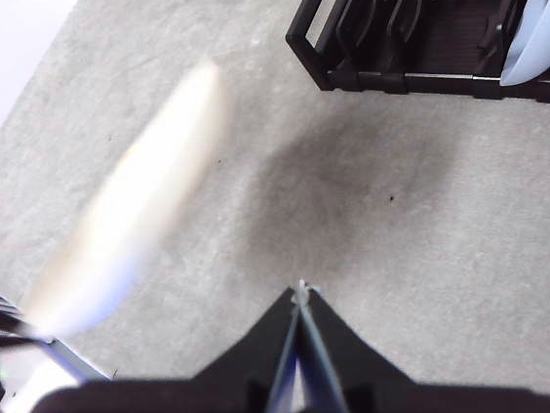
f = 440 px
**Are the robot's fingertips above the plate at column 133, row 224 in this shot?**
no

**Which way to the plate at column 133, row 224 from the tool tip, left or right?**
left

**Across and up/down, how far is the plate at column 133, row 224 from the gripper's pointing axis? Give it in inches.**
left by 4.4 in and down by 1.6 in

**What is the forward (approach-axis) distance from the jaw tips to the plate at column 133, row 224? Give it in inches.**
6.0 in

